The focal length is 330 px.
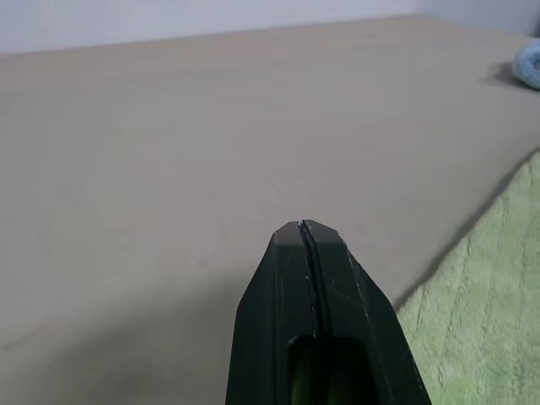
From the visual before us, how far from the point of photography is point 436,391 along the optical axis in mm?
123

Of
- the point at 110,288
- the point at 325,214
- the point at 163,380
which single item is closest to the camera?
the point at 163,380

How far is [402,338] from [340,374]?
0.01 metres

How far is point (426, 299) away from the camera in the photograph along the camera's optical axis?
0.15 meters

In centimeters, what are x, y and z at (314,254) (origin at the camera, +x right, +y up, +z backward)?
(1.0, -1.1, -7.5)

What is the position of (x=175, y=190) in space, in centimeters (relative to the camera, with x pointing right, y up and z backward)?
(-6.4, 0.9, -22.3)

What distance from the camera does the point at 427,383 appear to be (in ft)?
0.41

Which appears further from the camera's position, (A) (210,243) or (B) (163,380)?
(A) (210,243)

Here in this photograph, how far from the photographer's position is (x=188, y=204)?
212mm

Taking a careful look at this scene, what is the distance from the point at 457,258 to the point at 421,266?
1.9 cm

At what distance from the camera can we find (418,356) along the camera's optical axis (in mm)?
132

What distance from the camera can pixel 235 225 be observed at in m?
0.20

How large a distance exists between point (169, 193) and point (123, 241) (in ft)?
0.16

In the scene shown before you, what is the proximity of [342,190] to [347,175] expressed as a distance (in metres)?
0.02

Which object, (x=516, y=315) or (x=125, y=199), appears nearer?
(x=516, y=315)

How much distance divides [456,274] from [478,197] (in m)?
0.08

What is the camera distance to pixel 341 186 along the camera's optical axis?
228 mm

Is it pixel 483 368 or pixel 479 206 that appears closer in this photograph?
pixel 483 368

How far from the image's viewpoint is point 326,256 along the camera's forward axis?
0.242 feet

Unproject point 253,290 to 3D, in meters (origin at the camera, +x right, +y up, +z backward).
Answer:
(-0.003, -0.018, -0.068)

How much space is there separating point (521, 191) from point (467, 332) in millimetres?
125

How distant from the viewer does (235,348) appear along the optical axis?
2.30 inches

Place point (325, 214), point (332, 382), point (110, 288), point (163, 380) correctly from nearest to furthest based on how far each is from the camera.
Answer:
point (332, 382) → point (163, 380) → point (110, 288) → point (325, 214)
